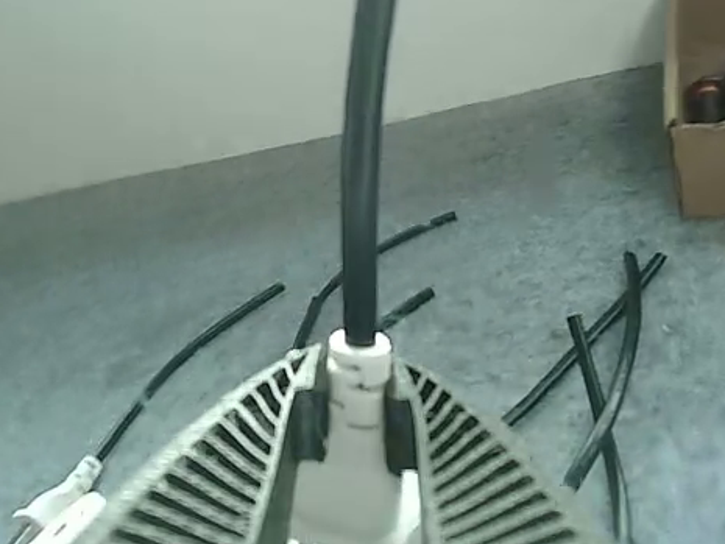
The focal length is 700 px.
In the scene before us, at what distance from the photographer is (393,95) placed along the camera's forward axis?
46.5cm

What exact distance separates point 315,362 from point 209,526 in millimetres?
38

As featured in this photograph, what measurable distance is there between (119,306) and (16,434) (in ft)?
0.30

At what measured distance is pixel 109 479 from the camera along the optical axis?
32.1cm

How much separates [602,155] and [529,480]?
0.31 m

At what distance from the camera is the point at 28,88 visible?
536mm

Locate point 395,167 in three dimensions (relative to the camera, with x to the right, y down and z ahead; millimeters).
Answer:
(20, -65, 436)

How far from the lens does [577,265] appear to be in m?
0.31

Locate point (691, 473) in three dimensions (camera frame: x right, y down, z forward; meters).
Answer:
(0.103, 0.063, 0.221)

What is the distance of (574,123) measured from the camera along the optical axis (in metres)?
0.40

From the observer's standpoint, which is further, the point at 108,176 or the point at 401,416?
the point at 108,176

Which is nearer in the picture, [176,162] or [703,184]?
[703,184]

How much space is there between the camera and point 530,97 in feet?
1.43

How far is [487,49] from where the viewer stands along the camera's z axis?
0.43 meters

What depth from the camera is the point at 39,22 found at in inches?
19.34

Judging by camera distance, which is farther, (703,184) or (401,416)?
(703,184)

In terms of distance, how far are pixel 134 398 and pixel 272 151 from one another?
225mm
